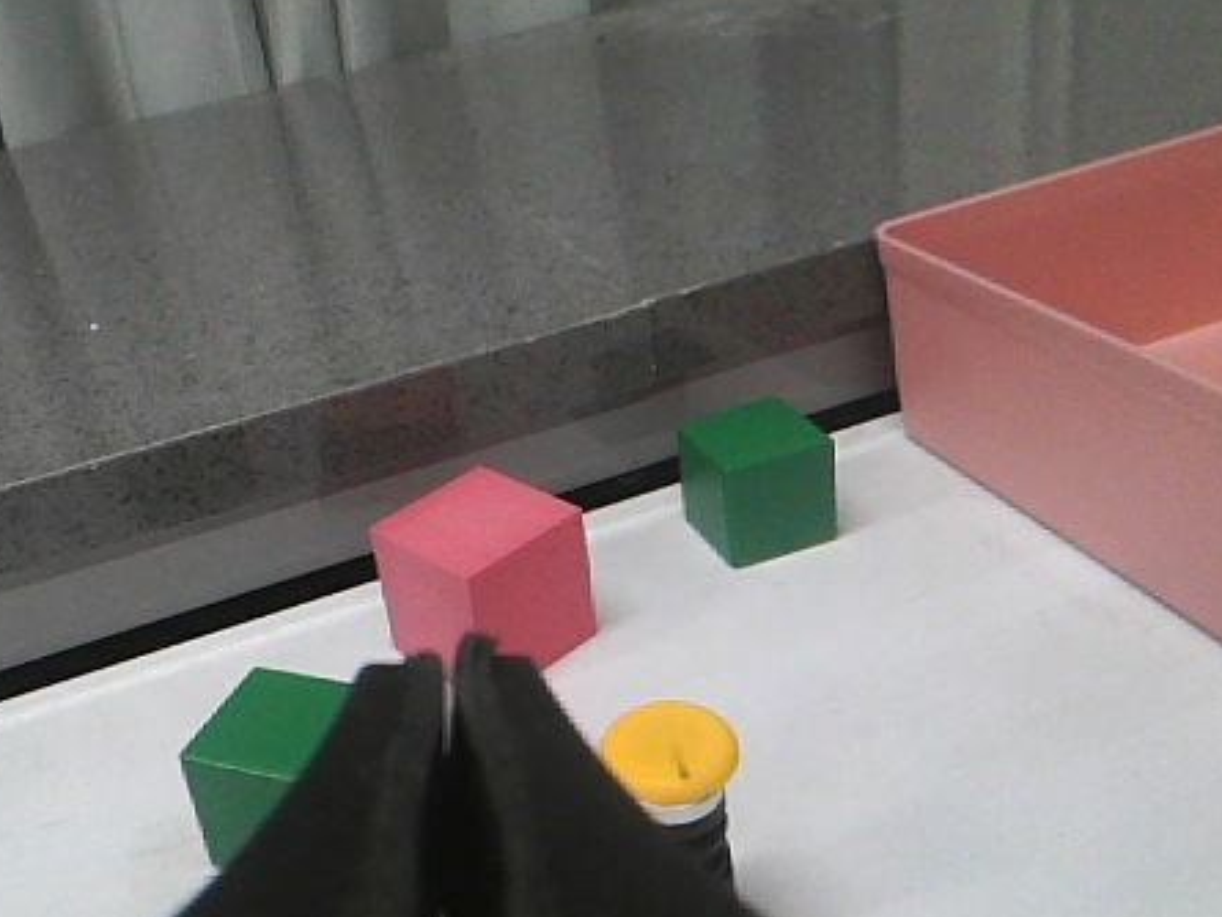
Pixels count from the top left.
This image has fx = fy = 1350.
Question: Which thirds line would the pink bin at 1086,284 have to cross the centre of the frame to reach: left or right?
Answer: left

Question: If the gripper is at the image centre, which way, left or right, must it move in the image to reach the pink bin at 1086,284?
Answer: right

